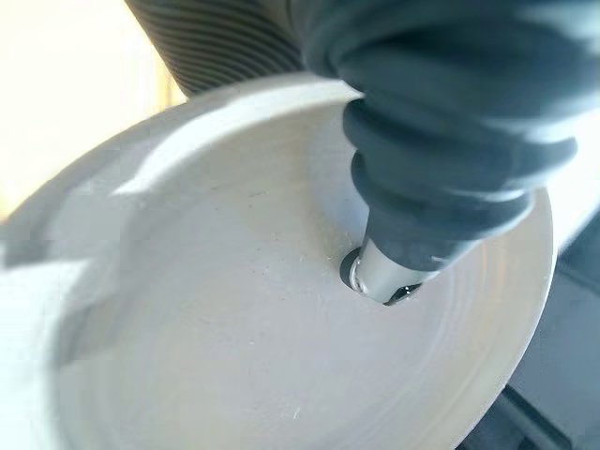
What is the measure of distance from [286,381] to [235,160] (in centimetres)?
10.1

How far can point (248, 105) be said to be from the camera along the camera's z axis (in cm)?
7.4

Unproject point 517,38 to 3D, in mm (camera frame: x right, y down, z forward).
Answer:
(34, -32, 46)

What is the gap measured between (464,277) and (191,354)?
131 mm

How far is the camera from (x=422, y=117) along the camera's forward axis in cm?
6.1

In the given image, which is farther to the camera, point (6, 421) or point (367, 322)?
point (367, 322)

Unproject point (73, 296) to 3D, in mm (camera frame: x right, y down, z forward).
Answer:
(-65, 15, 82)

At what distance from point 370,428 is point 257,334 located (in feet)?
0.289

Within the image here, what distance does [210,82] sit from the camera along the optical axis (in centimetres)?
13.7

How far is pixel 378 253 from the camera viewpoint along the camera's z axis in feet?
0.309

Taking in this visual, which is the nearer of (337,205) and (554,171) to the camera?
(554,171)

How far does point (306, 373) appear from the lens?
0.452 ft

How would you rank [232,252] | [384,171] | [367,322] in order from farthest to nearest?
[367,322]
[232,252]
[384,171]

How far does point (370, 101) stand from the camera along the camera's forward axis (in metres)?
0.066

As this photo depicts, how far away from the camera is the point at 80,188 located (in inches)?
2.66

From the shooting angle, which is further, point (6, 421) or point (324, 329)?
point (324, 329)

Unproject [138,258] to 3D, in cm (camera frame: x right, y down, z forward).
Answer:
(-5.2, 0.5, 9.1)

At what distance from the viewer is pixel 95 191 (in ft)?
0.230

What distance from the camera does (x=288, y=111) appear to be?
0.263ft

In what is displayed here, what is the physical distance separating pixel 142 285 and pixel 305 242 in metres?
0.058

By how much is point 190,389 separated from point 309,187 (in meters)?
0.092

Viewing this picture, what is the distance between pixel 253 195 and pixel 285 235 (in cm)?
2.1

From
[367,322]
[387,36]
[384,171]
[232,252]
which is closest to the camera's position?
[387,36]
